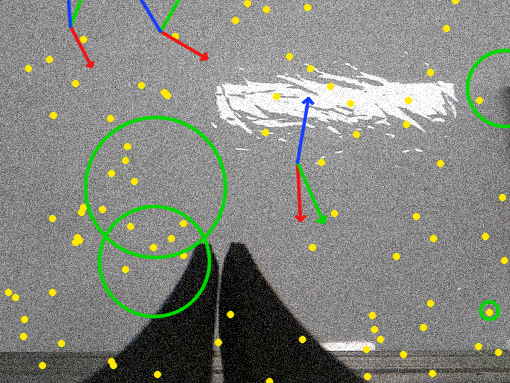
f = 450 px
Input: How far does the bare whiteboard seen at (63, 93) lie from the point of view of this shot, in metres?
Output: The range from the camera to the bare whiteboard seen at (63, 93) is 0.293 metres.
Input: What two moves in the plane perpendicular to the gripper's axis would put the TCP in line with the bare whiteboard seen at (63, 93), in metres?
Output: For the TCP to aim directly at the bare whiteboard seen at (63, 93), the required in-plane correction is 0.098 metres to the left and 0.002 metres up.
